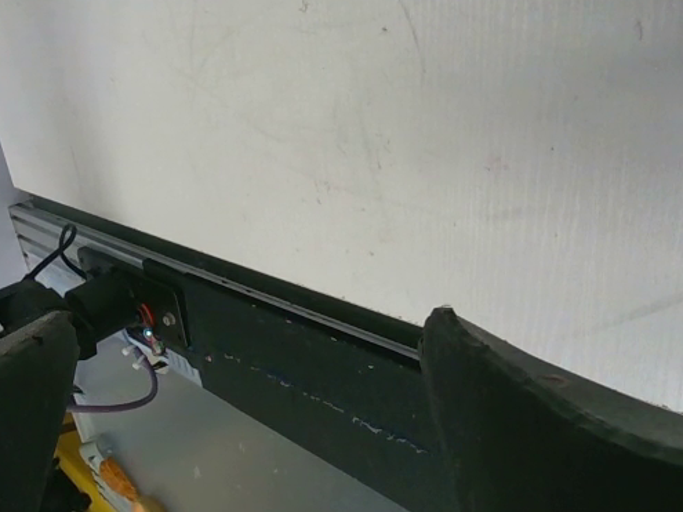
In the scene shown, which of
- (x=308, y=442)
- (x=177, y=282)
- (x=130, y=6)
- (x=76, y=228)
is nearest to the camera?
(x=130, y=6)

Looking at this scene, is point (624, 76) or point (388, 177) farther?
point (388, 177)

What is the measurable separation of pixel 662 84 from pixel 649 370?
5.14 inches

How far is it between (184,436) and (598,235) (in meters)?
0.541

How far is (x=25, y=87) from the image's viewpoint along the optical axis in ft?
2.008

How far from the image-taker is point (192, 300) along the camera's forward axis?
546 millimetres

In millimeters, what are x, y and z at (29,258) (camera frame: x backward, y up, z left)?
(-807, -4, 452)

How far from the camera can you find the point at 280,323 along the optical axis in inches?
18.58

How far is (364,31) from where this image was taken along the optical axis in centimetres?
32.1

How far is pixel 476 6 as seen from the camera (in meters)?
0.281

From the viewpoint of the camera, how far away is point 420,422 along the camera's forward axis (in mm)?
414

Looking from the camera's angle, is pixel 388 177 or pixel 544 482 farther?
pixel 388 177

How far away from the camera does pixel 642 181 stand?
268mm

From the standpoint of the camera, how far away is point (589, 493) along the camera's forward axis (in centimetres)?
8.2

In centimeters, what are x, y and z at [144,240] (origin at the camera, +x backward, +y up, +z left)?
(-58.0, 1.5, 20.0)

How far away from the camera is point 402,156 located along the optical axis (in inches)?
13.30

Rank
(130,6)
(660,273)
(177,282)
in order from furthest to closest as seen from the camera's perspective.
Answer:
(177,282) → (130,6) → (660,273)

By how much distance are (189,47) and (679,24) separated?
0.298 meters

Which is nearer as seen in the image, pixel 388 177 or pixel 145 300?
pixel 388 177

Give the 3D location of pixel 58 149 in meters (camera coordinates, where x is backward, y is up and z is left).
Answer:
(-0.615, 0.117, 0.311)

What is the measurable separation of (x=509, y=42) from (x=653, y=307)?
0.440ft

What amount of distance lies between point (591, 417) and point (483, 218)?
0.243 m

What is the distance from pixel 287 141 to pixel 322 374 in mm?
184
